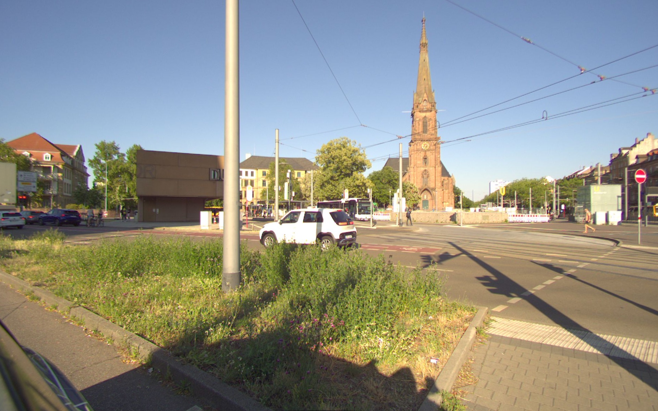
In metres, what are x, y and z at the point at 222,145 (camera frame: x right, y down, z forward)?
(-1.71, -0.98, 5.79)

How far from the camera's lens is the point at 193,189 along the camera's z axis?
38.2 metres

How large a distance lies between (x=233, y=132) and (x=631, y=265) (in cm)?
1095

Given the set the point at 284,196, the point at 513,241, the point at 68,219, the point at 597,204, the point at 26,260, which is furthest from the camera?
the point at 597,204

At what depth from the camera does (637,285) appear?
680cm

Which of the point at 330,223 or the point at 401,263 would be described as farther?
the point at 330,223

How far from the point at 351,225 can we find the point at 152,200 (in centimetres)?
3500

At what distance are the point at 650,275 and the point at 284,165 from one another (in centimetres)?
2067

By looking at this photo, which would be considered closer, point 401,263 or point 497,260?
point 401,263

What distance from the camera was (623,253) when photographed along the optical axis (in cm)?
1216

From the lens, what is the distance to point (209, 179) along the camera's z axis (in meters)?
38.9

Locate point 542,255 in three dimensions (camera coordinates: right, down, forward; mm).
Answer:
(7272, 1665, 11374)

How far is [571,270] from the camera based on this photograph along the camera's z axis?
28.0 feet

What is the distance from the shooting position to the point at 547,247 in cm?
1417

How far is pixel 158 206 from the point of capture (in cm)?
3979

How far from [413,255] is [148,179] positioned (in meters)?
33.1

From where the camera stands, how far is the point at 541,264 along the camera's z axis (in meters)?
9.56

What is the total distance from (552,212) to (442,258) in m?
57.1

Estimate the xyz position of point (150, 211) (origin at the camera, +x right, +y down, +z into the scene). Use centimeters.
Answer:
(-2008, 82, 3956)

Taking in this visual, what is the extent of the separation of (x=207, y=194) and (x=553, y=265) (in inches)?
1394

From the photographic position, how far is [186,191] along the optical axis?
124 ft

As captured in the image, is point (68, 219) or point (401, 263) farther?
point (68, 219)

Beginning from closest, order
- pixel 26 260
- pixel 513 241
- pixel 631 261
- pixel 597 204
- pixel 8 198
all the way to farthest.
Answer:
pixel 26 260 → pixel 631 261 → pixel 8 198 → pixel 513 241 → pixel 597 204
